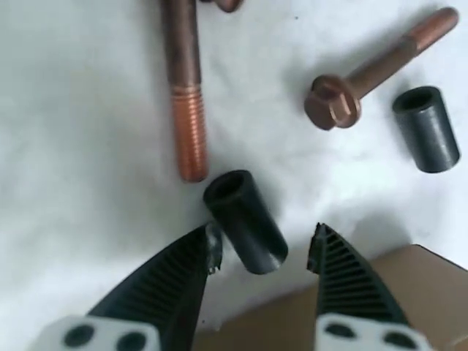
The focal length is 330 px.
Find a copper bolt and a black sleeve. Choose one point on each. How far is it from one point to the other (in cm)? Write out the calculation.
Copper bolt: at (182, 94), depth ≈ 9.7 cm
Black sleeve: at (246, 219), depth ≈ 11.1 cm
Gap across the image ≈ 4.3 cm
Depth gap = 11.1 - 9.7 = 1.4 cm
Straight-line distance = sqrt(gap across the image^2 + depth gap^2) = sqrt(4.3^2 + 1.4^2) = 4.5 cm
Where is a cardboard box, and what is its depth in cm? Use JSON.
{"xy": [409, 278], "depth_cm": 14.6}
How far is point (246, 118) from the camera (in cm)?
11.6
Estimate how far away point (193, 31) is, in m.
0.093
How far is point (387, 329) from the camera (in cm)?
7.6
